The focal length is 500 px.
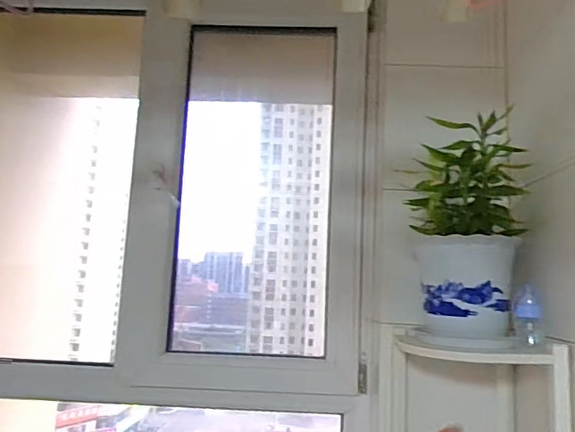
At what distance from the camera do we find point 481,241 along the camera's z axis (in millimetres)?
909

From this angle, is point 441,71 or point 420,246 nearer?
point 420,246

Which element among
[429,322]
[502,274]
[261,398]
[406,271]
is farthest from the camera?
[261,398]

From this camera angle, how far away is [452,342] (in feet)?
3.205

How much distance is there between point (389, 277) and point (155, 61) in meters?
0.820

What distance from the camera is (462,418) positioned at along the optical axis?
1.055m

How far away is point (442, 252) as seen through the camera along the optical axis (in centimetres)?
93.2

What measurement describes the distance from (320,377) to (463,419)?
0.485 metres

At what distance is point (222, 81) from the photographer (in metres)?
1.446

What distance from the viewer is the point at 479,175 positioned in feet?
3.204

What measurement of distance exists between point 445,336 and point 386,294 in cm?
20.0

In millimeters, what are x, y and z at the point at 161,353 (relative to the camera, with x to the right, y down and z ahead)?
(-322, 352, 1290)

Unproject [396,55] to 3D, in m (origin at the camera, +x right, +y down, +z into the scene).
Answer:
(0.260, -0.380, 1.182)

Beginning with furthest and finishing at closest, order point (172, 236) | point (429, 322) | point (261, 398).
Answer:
1. point (261, 398)
2. point (172, 236)
3. point (429, 322)

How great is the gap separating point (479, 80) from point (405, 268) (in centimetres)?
48.3

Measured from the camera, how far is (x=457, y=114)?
1198 mm

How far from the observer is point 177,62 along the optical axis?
1.362 m

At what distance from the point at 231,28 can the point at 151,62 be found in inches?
10.39

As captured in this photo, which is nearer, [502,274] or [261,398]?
[502,274]

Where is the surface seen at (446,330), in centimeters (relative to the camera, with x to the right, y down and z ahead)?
(31.3, 22.5, 97.4)

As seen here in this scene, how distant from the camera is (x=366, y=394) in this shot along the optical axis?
117.9 centimetres

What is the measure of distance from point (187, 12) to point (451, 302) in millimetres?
685

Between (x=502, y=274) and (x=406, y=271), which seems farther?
(x=406, y=271)
